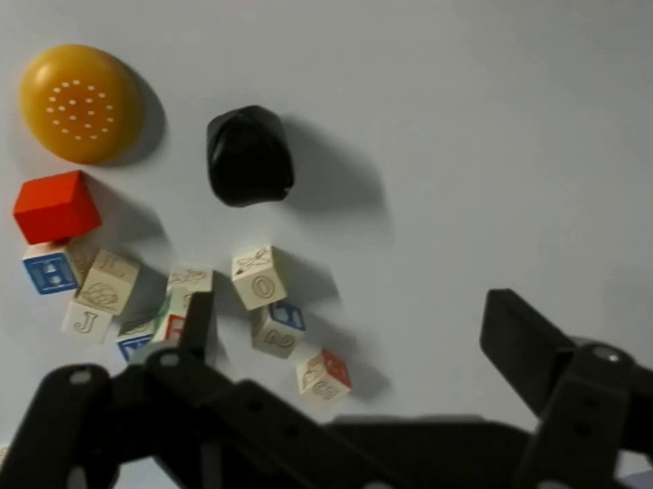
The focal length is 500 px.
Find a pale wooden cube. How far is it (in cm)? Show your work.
Position in the image: (105, 293)
Endpoints: (98, 308), (120, 256)
Size in the image = sqrt((120 - 98)**2 + (308 - 256)**2) = 56 px
Actual size ~ 3.9 cm
Depth = focal length * actual size / size in the image = 500 * 3.9 / 56 = 34.8 cm
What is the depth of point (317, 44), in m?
0.296
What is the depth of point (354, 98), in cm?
31.2
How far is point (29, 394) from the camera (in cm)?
42.3
